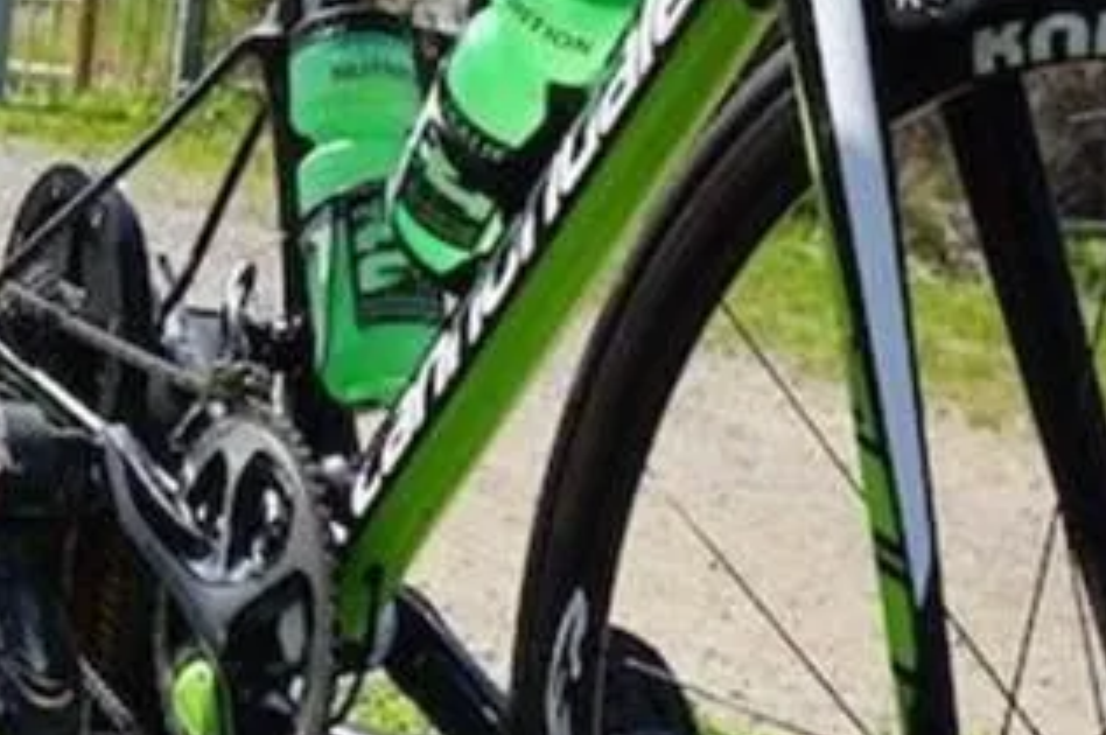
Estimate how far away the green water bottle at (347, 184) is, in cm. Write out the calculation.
Edge pixels: (345, 9), (382, 408)
True size ≈ 33.8 cm
Size in pixels = √((382 − 345)² + (408 − 9)²) = 401 px
Focal length ≈ 2910 px
Distance = focal length × true size / size in pixels = 2910 × 33.8 / 401 = 245.3 cm
